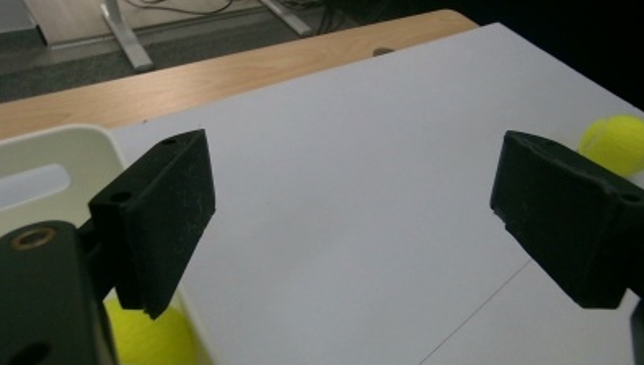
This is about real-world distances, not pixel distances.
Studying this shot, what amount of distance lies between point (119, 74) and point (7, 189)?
4.526 feet

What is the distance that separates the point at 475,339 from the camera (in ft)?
0.812

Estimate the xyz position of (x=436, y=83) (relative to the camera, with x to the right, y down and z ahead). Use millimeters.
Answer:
(149, -128, 455)

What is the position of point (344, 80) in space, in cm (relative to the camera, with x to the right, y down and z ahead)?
(2.8, -12.3, 42.7)

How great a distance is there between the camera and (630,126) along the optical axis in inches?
13.72

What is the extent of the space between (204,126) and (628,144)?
0.421 meters

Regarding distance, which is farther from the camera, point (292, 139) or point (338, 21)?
point (338, 21)

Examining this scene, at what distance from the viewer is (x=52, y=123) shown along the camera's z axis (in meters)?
0.343

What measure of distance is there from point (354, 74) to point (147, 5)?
1.824 meters

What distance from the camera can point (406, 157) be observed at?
1.172ft

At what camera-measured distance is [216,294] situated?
242mm

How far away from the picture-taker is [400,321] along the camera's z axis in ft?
0.812

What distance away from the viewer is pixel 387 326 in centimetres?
24.4

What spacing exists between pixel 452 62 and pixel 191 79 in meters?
0.353

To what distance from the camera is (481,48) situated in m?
0.550

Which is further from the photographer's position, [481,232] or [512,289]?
[481,232]

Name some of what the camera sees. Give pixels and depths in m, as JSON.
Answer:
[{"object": "ball", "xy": [621, 145], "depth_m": 0.347}]

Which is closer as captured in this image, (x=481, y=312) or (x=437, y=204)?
(x=481, y=312)
